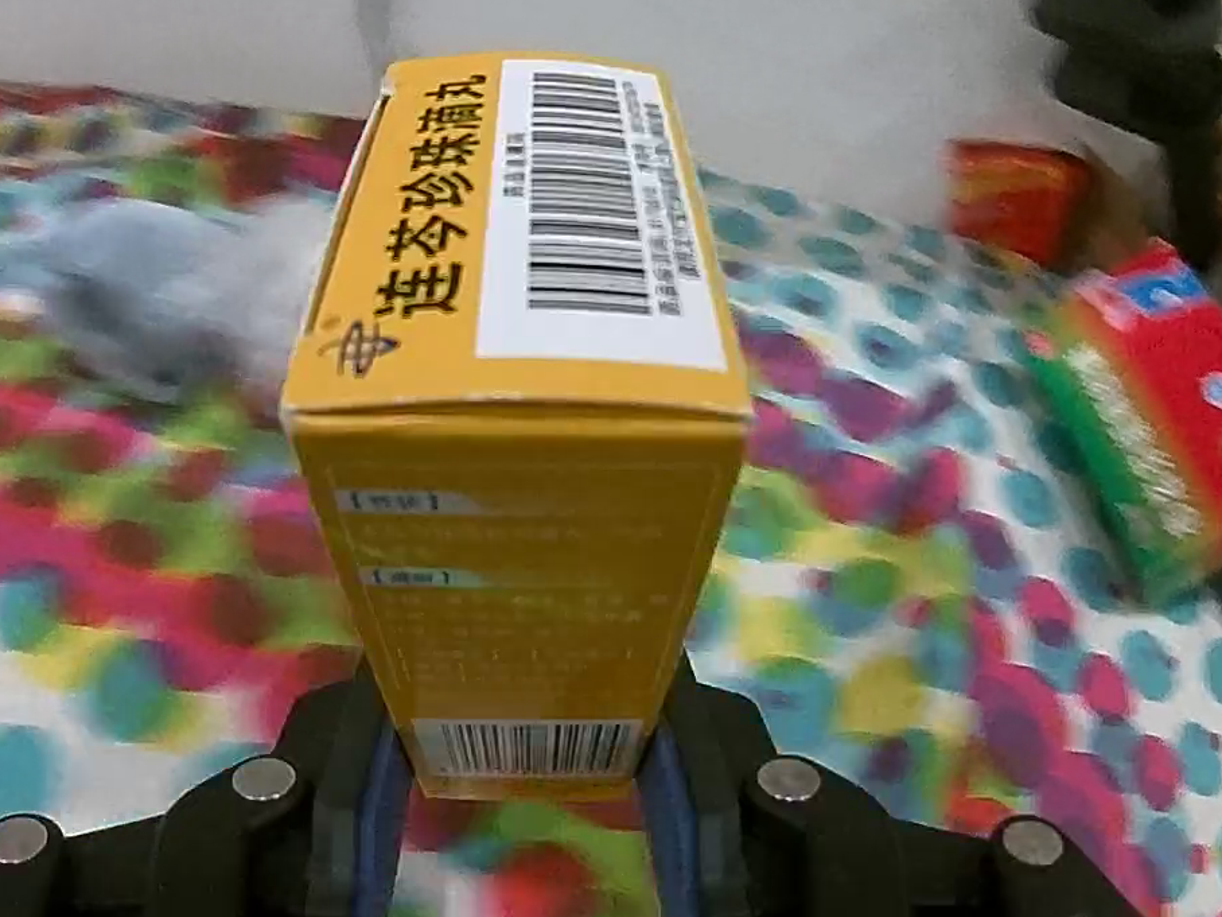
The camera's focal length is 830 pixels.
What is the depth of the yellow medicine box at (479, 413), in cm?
5.4
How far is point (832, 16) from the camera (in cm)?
28.4
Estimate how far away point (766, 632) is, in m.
0.183
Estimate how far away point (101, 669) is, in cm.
15.3
